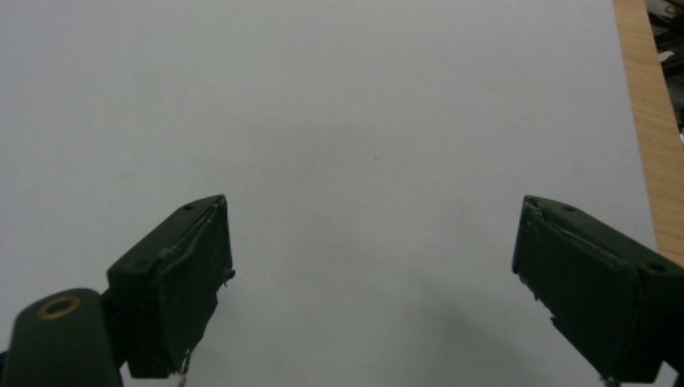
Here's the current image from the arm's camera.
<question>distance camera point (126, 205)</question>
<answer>about 13.7 centimetres</answer>
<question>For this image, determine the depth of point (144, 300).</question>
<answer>about 6.2 centimetres</answer>
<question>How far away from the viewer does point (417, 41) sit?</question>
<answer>about 19.9 centimetres</answer>
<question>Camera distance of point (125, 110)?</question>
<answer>about 16.3 centimetres</answer>
